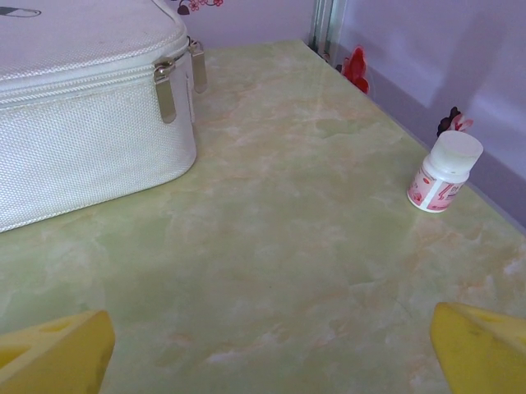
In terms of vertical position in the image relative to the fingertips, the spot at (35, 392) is further down.
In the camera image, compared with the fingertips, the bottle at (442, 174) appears higher.
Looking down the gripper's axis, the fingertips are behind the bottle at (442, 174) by 119 mm.
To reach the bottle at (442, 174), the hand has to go right.
